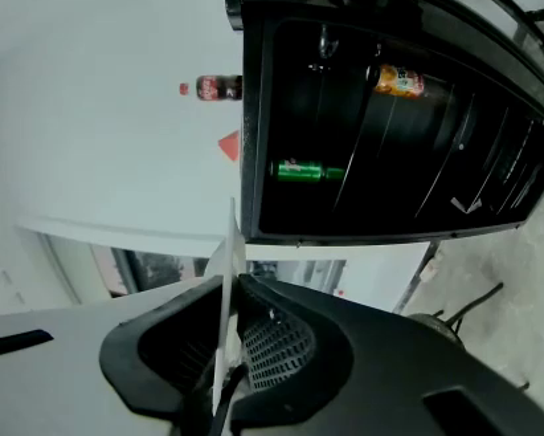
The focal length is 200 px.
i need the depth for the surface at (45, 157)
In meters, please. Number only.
0.474

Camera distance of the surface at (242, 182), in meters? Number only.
0.278

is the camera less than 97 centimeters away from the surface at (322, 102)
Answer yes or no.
yes

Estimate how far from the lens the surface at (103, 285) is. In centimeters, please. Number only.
117.5

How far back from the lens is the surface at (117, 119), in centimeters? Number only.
44.3

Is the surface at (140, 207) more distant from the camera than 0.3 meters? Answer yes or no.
yes

